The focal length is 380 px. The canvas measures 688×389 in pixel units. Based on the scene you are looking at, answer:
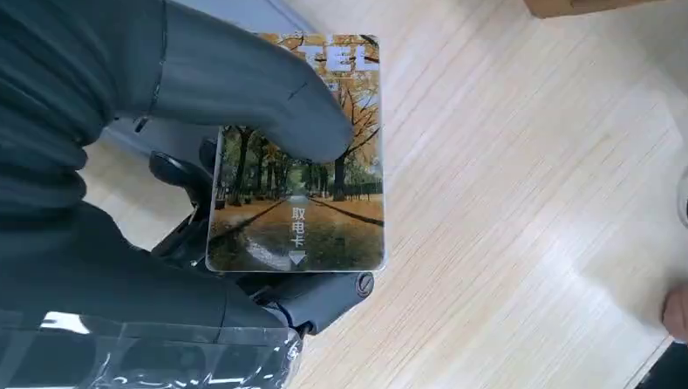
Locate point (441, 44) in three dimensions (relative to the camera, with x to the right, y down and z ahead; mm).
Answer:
(55, -85, 214)

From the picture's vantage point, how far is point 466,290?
0.890 ft

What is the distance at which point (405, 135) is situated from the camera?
0.728 feet

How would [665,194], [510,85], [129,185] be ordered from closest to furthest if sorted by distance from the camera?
[129,185]
[510,85]
[665,194]

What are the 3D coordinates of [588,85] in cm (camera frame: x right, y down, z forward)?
(16.7, -7.5, 25.6)

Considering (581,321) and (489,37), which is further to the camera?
(581,321)

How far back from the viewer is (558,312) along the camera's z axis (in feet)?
1.042

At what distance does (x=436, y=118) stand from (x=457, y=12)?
2.31 inches

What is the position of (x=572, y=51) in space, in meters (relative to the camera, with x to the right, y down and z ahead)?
(0.149, -0.093, 0.244)

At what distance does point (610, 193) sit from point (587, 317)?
11.9 cm

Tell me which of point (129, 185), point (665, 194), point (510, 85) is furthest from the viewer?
point (665, 194)

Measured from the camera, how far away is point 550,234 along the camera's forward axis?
286 mm

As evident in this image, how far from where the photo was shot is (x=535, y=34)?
9.08 inches

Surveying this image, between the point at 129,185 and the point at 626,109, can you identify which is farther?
the point at 626,109

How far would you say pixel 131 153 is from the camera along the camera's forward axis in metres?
0.171

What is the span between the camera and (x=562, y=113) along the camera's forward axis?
256 millimetres

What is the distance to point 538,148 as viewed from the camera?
0.257 m

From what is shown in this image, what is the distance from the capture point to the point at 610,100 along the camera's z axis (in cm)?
26.8

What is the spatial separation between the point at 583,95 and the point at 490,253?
0.414 ft

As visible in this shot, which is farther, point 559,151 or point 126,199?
point 559,151

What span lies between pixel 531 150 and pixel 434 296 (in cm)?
12.0

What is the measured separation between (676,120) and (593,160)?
8.9cm

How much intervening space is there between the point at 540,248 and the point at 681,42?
182mm
